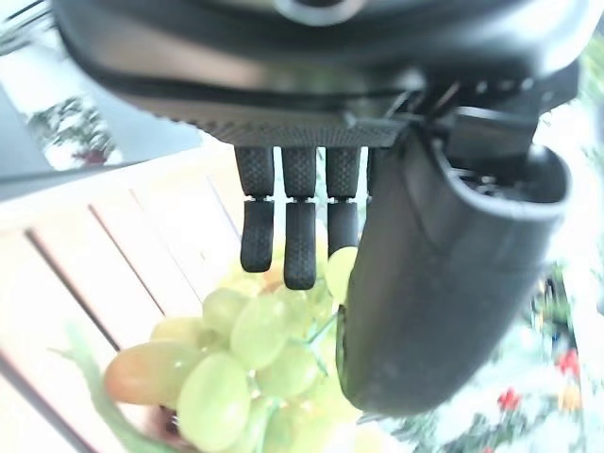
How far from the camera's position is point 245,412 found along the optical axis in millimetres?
99

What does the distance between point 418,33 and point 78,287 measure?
12.07 inches

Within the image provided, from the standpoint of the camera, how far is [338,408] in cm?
10.7

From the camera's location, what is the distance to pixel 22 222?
0.713 ft

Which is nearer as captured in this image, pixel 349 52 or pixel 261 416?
pixel 349 52

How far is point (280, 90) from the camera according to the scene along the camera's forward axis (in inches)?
2.02

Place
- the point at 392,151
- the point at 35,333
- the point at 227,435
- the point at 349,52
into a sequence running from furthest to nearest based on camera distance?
1. the point at 35,333
2. the point at 227,435
3. the point at 392,151
4. the point at 349,52

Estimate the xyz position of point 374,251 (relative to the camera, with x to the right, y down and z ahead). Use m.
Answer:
(0.015, 0.004, 0.074)

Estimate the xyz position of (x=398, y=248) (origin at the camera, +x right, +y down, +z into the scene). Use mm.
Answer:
(20, 3, 68)

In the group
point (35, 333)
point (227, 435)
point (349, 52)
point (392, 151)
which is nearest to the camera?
point (349, 52)

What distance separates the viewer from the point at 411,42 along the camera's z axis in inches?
1.89

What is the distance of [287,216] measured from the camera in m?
0.136

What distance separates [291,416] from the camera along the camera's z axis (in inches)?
4.13

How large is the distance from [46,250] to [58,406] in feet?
0.389

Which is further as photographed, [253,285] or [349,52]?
[253,285]

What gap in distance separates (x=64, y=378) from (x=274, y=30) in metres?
0.287

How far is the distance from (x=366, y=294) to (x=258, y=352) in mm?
51

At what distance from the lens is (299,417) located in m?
0.105

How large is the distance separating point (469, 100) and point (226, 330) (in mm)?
105

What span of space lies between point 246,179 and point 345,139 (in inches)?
2.67

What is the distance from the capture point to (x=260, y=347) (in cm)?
10.5

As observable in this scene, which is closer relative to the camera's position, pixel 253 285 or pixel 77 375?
pixel 253 285

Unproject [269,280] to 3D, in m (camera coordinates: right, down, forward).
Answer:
(-0.021, 0.021, 0.130)
